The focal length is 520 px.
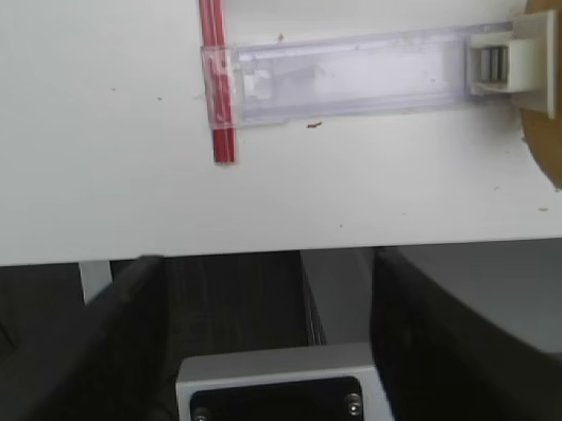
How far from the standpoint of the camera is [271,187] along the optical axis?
0.844 feet

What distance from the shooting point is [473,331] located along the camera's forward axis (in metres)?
0.084

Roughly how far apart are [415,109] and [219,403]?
16.7cm

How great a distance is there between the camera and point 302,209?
0.260m

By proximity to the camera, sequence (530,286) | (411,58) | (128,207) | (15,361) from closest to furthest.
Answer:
(15,361), (411,58), (128,207), (530,286)

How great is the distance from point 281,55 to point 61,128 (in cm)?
11.2

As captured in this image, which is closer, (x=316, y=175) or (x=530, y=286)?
(x=316, y=175)

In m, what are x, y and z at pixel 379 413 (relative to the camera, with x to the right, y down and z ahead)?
(0.047, 0.097, 0.261)

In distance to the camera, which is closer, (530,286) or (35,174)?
(35,174)

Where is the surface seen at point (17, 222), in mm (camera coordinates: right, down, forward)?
(-134, 6, 264)

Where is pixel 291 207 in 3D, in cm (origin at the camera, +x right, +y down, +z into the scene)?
(0.5, -0.2, 26.0)

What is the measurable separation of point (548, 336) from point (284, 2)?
0.415 metres

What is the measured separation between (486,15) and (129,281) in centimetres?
20.6

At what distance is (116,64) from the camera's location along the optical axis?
240 mm

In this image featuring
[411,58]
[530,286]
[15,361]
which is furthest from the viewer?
[530,286]

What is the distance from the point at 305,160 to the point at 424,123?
5.9cm

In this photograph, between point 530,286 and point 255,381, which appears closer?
point 255,381

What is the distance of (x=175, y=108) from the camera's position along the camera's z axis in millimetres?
246

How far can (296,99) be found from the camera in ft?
0.801

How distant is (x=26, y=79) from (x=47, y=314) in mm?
960

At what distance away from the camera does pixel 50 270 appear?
3.476 feet

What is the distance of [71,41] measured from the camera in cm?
23.7

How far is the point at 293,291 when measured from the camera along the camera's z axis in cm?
106.5
